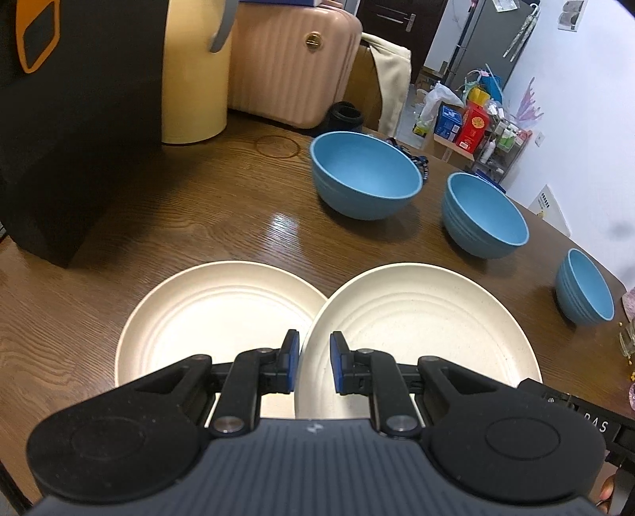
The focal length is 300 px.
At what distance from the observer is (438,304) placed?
0.699 ft

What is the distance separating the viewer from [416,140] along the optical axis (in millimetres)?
2414

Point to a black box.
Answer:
(75, 118)

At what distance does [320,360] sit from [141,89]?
0.384 metres

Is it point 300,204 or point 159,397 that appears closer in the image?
point 159,397

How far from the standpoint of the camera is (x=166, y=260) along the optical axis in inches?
11.70

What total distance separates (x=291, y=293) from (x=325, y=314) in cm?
11.7

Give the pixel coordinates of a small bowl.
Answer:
(584, 287)

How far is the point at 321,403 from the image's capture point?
157 mm

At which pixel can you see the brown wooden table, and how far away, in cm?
(198, 222), 33.8 cm

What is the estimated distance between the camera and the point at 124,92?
25.5 cm

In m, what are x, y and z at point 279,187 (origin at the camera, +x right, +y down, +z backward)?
(-0.053, -0.111, -0.404)

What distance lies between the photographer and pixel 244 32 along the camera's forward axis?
14.89 inches

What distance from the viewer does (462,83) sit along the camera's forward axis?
221.8cm

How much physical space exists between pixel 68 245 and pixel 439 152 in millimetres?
1989

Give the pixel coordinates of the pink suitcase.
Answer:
(289, 59)

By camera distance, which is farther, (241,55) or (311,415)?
(241,55)

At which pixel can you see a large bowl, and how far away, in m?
[365,174], 0.421 m

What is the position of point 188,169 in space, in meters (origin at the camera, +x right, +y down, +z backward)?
(-0.191, -0.145, -0.393)

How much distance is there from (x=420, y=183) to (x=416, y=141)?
2.409m

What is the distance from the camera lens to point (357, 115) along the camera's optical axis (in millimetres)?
492
